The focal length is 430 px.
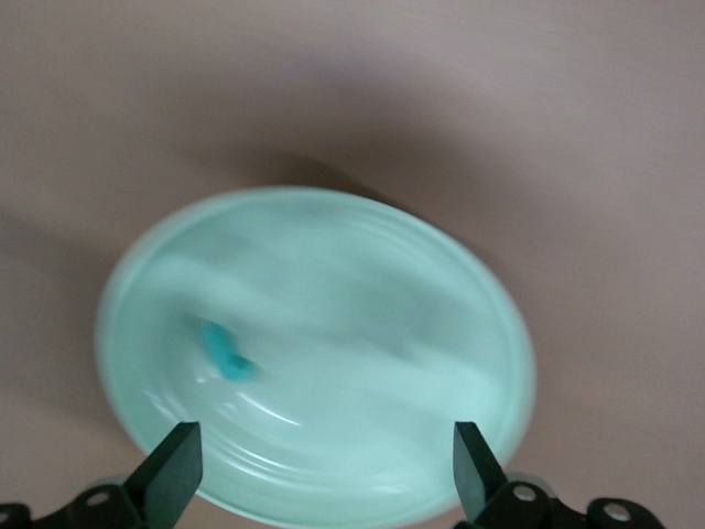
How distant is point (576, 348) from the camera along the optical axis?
0.212m

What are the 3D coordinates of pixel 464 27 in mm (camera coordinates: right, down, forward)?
(40, -89, 156)

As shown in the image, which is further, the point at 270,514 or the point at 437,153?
the point at 270,514

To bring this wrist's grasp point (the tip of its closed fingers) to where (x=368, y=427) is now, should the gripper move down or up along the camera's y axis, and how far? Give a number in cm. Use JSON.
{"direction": "down", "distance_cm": 2.4}

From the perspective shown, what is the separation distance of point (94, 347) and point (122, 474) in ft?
0.318

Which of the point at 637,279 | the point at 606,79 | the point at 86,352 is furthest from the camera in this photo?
the point at 86,352

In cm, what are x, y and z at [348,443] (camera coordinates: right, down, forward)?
(-0.4, 9.8, 24.0)

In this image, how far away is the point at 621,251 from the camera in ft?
0.620

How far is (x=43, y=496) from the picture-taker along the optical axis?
0.287m

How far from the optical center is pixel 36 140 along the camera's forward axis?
0.185m

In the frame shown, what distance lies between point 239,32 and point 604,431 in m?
0.264

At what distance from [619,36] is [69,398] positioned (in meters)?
0.322

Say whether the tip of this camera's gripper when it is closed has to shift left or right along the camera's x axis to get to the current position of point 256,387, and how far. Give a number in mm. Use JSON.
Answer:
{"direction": "left", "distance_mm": 43}

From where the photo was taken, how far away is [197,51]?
0.543ft

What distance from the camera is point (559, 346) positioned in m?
0.212

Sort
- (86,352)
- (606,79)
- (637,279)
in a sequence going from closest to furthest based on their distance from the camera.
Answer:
(606,79), (637,279), (86,352)

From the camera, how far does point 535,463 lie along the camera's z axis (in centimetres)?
24.5

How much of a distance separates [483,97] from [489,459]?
0.130 meters

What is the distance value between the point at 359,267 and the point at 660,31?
0.144m

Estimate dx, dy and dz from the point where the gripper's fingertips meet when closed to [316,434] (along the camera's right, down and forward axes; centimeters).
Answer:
(-1.2, 3.1, 7.5)

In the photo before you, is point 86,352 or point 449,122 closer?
point 449,122

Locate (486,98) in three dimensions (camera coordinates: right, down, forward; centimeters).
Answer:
(5.1, -6.7, 16.6)

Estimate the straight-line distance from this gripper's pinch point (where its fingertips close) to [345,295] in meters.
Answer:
0.063

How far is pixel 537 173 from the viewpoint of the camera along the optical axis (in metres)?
0.177

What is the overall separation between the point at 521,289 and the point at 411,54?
114 millimetres

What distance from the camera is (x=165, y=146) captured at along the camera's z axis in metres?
0.182

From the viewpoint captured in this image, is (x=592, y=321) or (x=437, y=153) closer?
(x=437, y=153)
